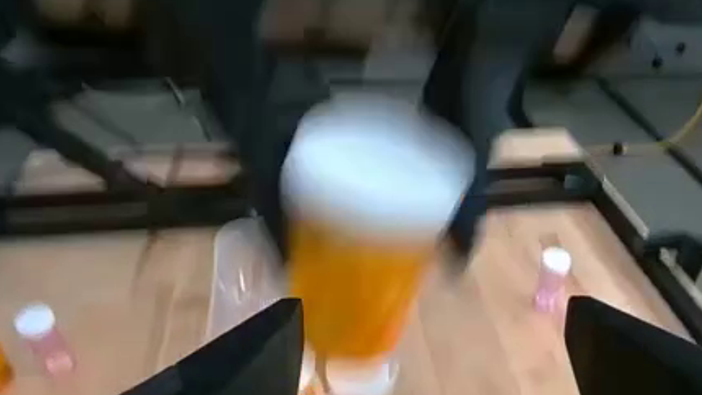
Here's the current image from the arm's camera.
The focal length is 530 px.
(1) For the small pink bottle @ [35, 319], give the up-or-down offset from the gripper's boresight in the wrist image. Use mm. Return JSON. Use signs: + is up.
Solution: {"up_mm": -161}
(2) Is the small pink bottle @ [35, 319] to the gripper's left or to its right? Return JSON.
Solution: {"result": "left"}
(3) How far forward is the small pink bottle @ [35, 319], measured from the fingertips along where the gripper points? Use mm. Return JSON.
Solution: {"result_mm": 270}
